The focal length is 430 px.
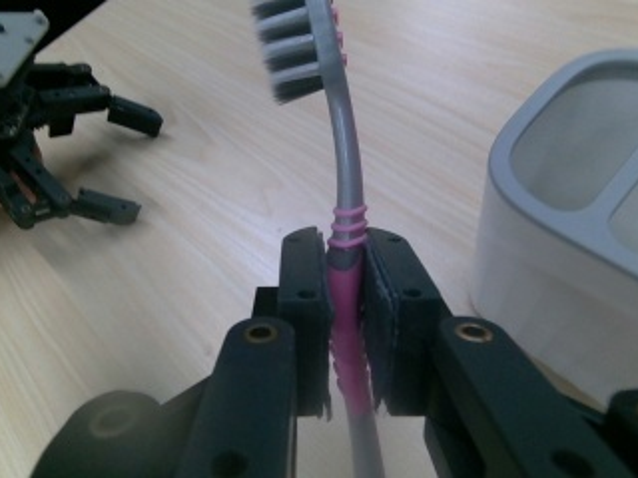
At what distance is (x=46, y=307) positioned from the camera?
0.288 metres

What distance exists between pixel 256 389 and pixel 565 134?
16.9 centimetres

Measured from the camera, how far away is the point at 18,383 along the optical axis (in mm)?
264

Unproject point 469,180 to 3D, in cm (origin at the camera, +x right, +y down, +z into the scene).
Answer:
(9.2, -3.6, 26.8)

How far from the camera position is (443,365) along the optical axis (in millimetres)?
70

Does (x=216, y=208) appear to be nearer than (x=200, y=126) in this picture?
Yes

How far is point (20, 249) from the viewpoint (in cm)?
32.1

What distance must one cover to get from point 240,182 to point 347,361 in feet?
0.736

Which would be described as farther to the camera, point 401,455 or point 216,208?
point 216,208

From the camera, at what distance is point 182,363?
24.7 cm

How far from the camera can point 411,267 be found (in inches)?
3.38

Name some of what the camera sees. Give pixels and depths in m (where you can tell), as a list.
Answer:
- toothbrush (339, 188)
- grey holder (519, 247): 0.145 m

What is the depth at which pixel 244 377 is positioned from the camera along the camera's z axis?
0.060 metres

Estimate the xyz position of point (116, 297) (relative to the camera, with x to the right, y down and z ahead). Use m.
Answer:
(-0.133, 0.039, 0.280)

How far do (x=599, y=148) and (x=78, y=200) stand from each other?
281 millimetres

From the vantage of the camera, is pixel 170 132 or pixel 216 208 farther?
pixel 170 132

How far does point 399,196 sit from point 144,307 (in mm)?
176

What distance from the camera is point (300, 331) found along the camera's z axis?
0.255ft
